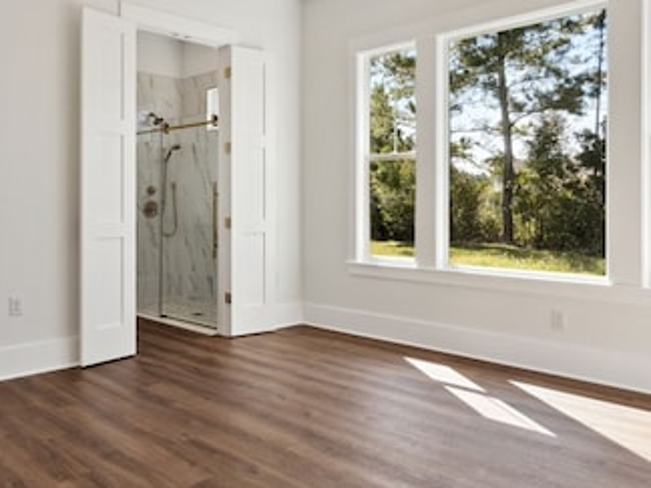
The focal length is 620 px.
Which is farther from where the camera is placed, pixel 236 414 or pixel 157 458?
pixel 236 414

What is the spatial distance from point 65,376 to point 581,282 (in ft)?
10.9

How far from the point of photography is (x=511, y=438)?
122 inches

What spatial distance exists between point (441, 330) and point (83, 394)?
258 centimetres

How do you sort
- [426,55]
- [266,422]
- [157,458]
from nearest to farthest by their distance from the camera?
[157,458] → [266,422] → [426,55]

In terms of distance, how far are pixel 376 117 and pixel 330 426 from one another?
297 centimetres

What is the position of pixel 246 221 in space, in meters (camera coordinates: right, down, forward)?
(-0.68, -0.19, 5.21)

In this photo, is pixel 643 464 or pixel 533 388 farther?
pixel 533 388

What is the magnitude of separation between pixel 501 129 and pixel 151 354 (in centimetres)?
301

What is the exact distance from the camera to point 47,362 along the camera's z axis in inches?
158

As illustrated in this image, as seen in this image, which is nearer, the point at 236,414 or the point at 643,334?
the point at 236,414

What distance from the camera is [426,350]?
4850mm

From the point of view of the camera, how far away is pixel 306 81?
568 centimetres

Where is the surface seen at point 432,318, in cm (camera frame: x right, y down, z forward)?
(79, 54, 489)

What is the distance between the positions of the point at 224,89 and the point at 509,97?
7.37ft

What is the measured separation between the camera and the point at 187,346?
4824 millimetres

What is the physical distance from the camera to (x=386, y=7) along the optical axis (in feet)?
16.6

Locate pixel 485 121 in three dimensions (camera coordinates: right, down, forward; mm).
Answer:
(1162, -915, 4669)

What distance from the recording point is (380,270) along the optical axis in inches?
205

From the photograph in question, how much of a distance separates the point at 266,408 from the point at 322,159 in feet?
9.04

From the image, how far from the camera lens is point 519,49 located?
14.6 feet

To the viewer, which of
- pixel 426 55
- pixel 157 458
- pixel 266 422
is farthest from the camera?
pixel 426 55

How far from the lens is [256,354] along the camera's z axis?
4592 millimetres
